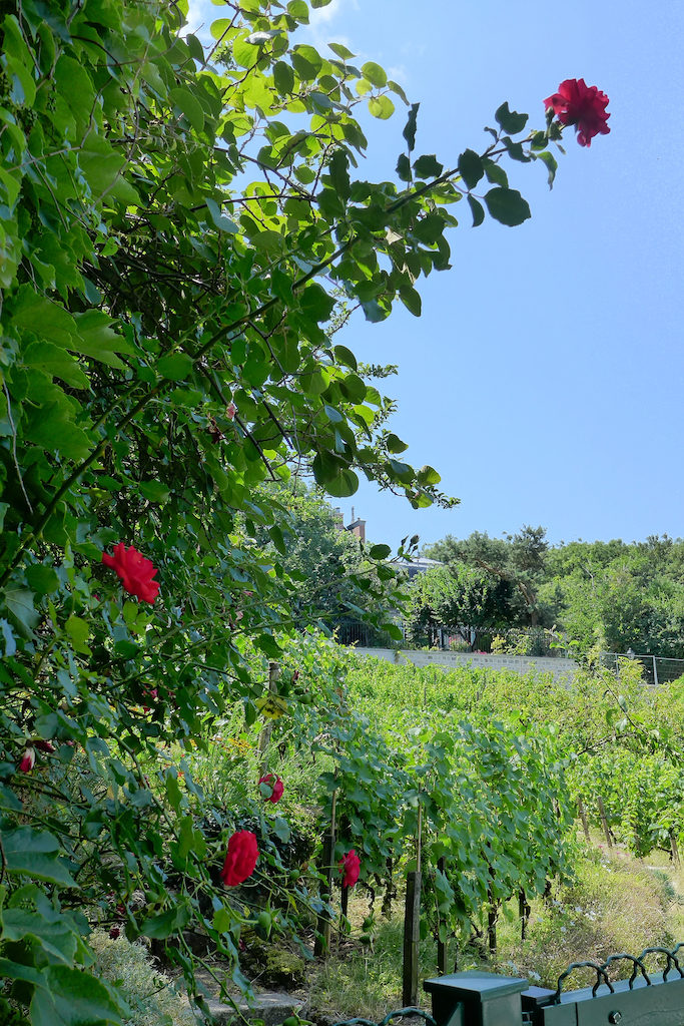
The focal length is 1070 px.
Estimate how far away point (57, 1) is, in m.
1.506
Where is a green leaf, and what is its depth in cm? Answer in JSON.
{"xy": [55, 364], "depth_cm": 132.8}
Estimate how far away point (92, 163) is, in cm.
149.9
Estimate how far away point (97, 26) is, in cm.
163.9
